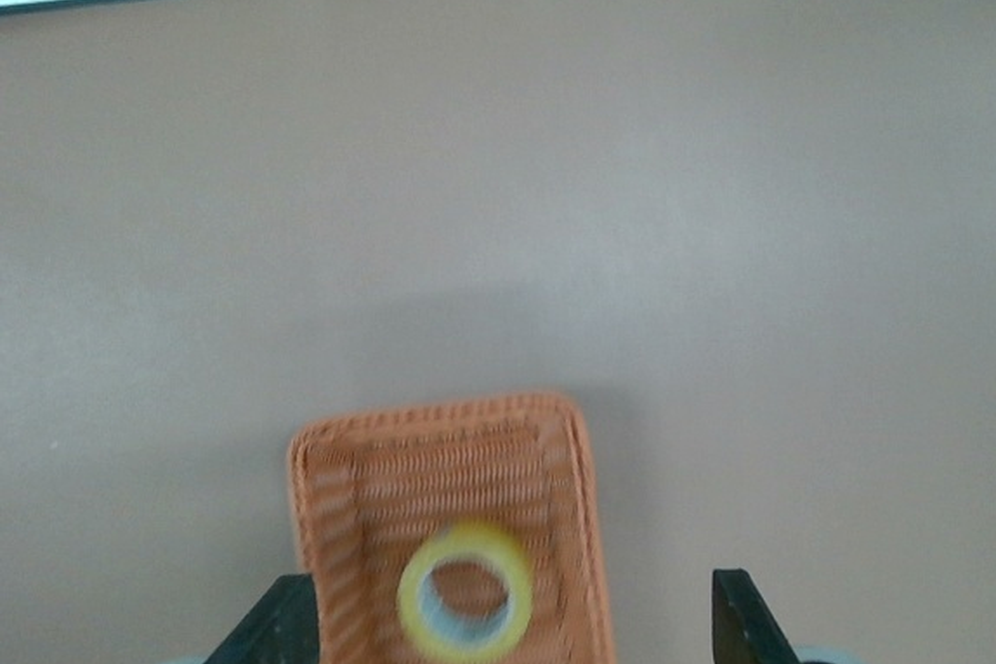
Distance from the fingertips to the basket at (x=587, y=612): 42.7 centimetres.
